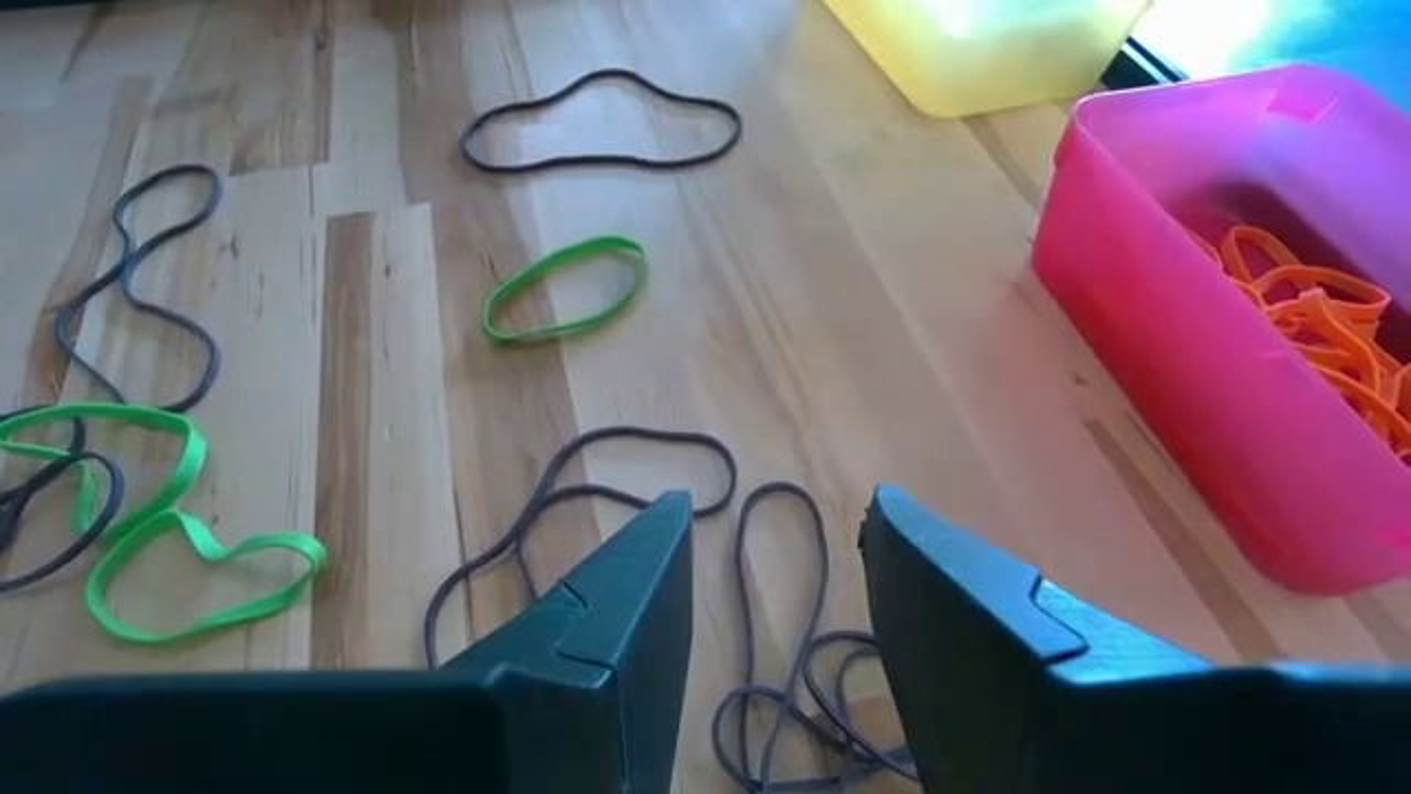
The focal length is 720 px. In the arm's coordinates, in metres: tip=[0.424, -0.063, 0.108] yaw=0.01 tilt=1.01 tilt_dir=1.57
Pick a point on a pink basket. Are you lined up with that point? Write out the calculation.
Pink basket: at (1271, 151)
Spot straight below the gripper: (747, 710)
Gap right in the image ≈ 0.225 m
Gap up in the image ≈ 0.216 m
Image right, in the arm's axes = (cos(yaw), sin(yaw)) = (cos(0.01), sin(0.01)) = (1.000, 0.010)
Image up, in the arm's axes = (-sin(yaw), cos(yaw)) = (-0.010, 1.000)
Move = gap right · image right + gap up · image up = 0.225 · (1.000, 0.010) + 0.216 · (-0.010, 1.000) = (0.223, 0.218) m
Goal = tip + move = (0.424, -0.063) + (0.223, 0.218) = (0.647, 0.155) m
Length of the move = √(0.223² + 0.218²) = 0.312 m
Lined up (within 0.02 m)? 0.312 ≥ 0.02, so no
